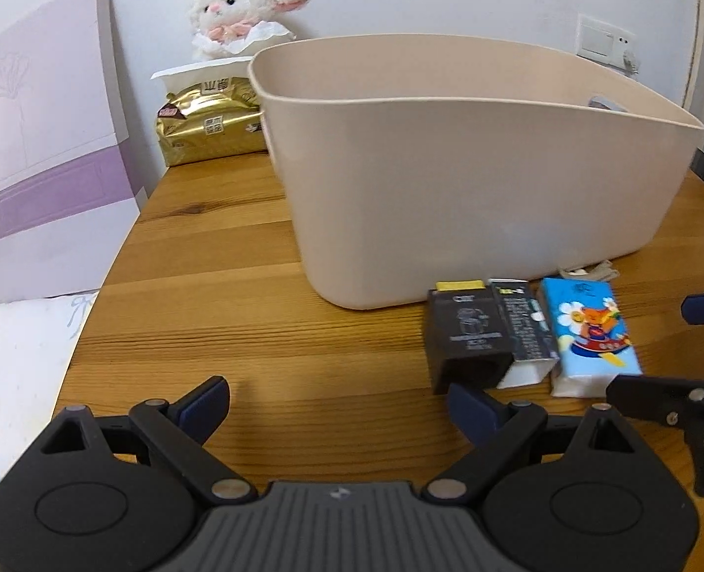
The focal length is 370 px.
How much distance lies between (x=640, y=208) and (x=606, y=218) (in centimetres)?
3.8

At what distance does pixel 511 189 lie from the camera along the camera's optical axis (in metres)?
0.144

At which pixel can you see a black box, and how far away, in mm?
(470,334), 153 mm

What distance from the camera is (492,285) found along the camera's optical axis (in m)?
0.183

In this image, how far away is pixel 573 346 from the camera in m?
0.155

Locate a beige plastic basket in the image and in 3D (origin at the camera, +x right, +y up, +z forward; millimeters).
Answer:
[477,179], at (50, 43, 138)

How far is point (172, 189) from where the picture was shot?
329 millimetres

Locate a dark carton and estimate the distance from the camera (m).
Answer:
[524, 332], 0.162 m

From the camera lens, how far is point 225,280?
0.232 m

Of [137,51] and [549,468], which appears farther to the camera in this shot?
[137,51]

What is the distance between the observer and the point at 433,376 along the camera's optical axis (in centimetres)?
16.4

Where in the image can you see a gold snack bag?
(211, 120)

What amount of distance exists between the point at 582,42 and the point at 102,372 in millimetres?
835

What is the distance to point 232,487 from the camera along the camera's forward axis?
0.195 ft

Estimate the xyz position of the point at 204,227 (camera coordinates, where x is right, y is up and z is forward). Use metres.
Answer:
(-0.118, 0.048, 0.277)

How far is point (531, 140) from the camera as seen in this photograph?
12.5cm

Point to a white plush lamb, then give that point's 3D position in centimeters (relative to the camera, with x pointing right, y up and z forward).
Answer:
[240,13], at (-13.4, 33.9, 34.9)

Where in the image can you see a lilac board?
(29,135)

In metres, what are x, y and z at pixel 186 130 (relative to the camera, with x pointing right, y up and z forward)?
(-0.173, 0.165, 0.337)

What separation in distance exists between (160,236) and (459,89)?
0.296 metres

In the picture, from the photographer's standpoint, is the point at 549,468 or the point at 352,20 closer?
the point at 549,468

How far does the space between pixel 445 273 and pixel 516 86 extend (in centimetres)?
25.8

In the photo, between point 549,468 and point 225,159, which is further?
point 225,159
